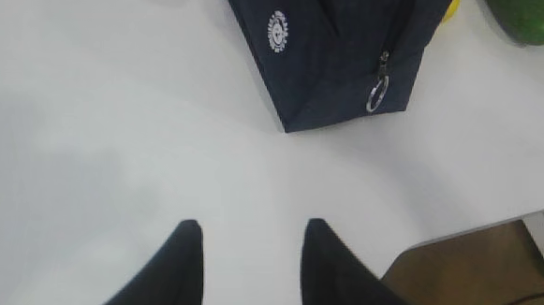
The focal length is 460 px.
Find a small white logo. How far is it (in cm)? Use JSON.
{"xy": [278, 24], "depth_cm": 38.5}
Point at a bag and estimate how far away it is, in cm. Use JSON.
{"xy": [339, 3], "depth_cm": 30.8}
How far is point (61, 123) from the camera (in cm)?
42.1
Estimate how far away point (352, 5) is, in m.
0.308
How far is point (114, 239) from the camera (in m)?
0.374
